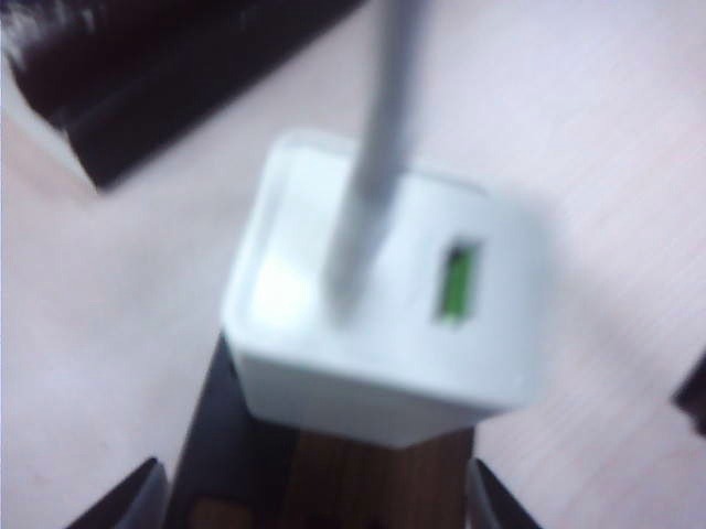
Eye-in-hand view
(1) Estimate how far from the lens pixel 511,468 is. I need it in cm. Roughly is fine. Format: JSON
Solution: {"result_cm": 16}
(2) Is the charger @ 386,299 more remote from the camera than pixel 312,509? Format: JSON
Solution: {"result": false}
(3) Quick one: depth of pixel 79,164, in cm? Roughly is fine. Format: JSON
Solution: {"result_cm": 16}
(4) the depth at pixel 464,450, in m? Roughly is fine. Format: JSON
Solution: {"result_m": 0.13}
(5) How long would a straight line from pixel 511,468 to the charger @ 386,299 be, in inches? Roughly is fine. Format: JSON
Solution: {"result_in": 5}
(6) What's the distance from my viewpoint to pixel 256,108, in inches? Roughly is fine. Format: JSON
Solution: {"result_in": 8}
